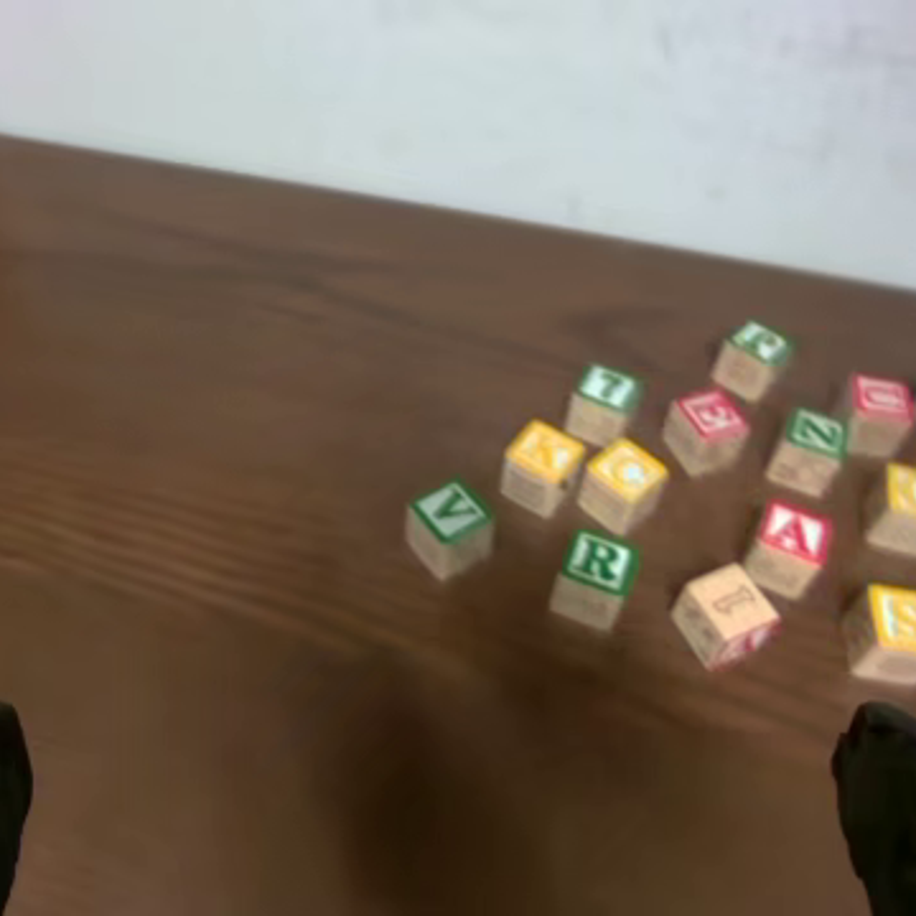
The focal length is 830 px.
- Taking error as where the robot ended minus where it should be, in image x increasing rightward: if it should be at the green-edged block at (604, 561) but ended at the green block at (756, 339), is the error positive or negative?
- positive
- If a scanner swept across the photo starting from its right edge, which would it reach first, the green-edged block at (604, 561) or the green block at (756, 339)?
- the green block
